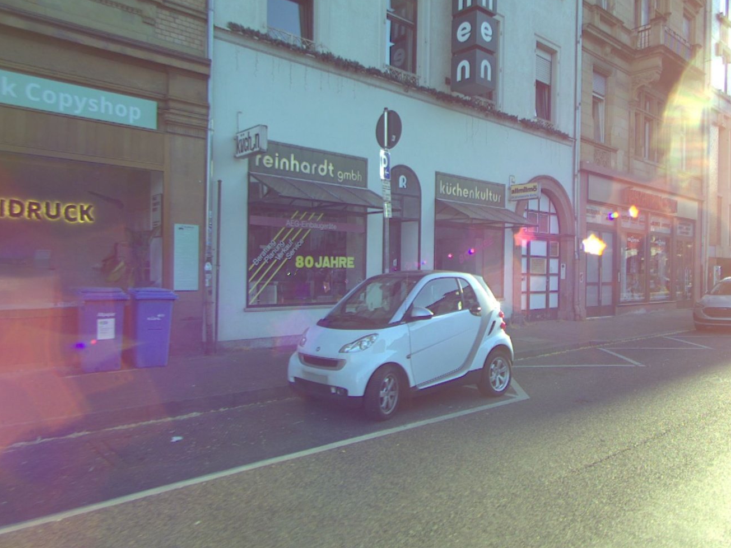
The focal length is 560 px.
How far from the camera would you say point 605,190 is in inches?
688

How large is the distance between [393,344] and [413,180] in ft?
23.2

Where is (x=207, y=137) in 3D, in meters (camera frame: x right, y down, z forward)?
(-2.53, -2.10, 8.90)

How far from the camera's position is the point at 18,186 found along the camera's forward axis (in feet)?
33.3

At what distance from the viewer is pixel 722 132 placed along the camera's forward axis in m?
25.7

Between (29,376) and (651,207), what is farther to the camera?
(651,207)

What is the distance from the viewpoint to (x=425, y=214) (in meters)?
12.4

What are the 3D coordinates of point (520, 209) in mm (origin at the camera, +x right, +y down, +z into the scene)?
(4087, -1636, 14637)

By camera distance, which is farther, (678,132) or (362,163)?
(678,132)

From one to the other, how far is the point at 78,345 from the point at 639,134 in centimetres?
1917

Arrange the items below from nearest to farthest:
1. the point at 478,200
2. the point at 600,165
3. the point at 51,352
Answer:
the point at 51,352, the point at 478,200, the point at 600,165

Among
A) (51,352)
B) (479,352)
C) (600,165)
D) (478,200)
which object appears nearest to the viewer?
(479,352)

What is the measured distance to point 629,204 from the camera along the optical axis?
61.6 feet

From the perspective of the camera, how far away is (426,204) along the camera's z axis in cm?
1232

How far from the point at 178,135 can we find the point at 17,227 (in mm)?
3988

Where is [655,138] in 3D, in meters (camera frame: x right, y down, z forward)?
(10.69, -4.80, 20.41)

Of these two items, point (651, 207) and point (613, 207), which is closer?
point (613, 207)

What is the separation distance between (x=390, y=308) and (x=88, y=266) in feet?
24.4

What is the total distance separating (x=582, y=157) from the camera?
16.6 metres

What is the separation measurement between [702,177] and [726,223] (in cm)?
392

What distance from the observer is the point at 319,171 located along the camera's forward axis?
1043cm

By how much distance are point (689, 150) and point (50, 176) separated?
2322 cm

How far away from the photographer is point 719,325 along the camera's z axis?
52.9ft
